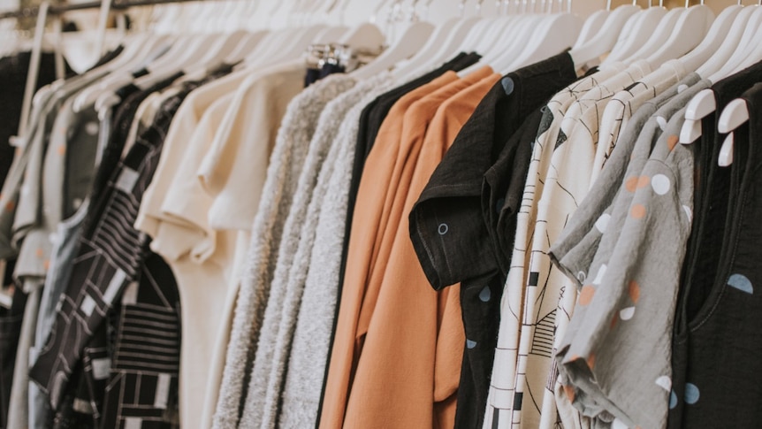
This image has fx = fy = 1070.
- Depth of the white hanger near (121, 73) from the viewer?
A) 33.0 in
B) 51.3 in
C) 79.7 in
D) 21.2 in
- C)
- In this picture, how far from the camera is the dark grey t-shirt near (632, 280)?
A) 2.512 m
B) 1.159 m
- B)
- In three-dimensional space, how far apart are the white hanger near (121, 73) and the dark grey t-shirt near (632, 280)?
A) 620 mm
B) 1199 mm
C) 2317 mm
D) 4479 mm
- B)
